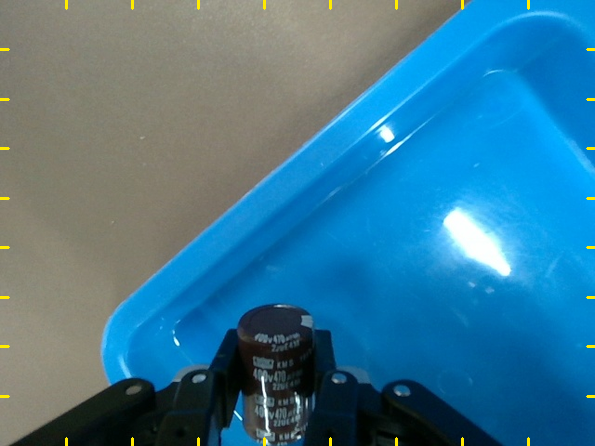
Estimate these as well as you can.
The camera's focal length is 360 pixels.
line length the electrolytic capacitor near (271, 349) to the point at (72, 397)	0.173 metres.
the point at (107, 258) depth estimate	0.199 metres.
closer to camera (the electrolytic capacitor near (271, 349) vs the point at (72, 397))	The electrolytic capacitor near (271, 349).
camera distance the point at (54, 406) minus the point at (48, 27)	0.039 metres.
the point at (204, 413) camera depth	0.092 metres.
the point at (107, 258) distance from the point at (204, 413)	0.139 metres.
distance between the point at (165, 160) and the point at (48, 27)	0.090 metres.
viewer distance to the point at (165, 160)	0.185 metres.
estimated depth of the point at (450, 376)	0.179 metres.
